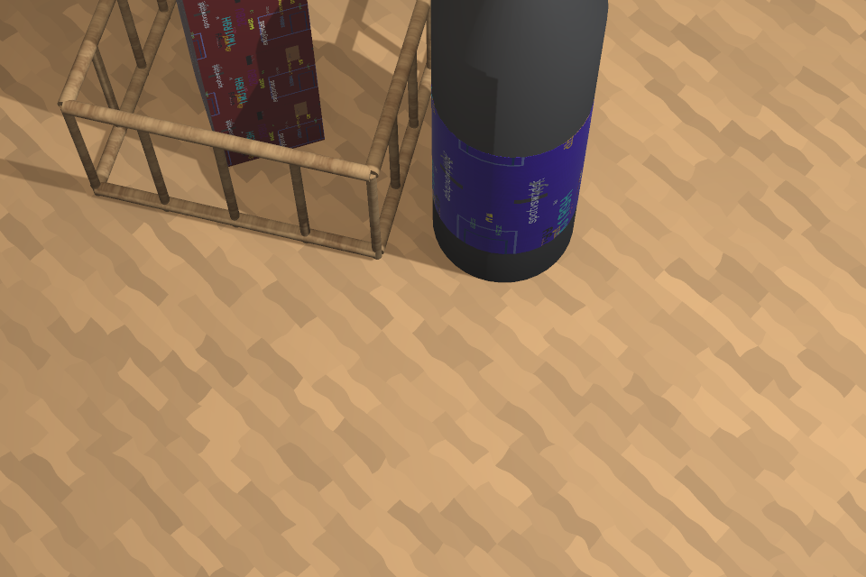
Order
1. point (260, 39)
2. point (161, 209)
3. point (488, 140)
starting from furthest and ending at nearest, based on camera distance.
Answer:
1. point (161, 209)
2. point (260, 39)
3. point (488, 140)

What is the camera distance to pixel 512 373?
98.0 cm

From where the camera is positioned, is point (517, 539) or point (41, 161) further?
point (41, 161)

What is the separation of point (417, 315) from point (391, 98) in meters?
0.139

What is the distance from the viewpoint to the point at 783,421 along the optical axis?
3.172 ft

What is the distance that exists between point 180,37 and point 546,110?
1.140 feet

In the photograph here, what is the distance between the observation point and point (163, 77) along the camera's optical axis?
1069 millimetres

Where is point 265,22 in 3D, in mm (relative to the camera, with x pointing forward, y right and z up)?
(915, -93, 148)

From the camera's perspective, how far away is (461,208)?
0.938 meters

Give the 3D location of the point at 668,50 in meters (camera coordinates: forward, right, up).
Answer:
(1.076, 0.154, 0.156)

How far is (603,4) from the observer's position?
80.7 cm

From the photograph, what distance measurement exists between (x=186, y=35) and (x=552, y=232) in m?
0.253

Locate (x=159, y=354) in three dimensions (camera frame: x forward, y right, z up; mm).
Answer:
(987, -164, -40)

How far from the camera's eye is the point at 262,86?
3.184ft

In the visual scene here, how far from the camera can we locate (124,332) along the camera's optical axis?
993 mm

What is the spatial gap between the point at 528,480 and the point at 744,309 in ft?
0.564

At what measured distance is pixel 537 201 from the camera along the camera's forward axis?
3.002 feet

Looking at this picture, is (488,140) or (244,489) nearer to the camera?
(488,140)

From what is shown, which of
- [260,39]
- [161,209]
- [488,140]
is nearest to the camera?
[488,140]

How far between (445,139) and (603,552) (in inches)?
9.92

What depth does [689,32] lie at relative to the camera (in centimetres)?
108.2

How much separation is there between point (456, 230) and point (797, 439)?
23.5cm

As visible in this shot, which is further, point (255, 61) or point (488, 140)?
point (255, 61)
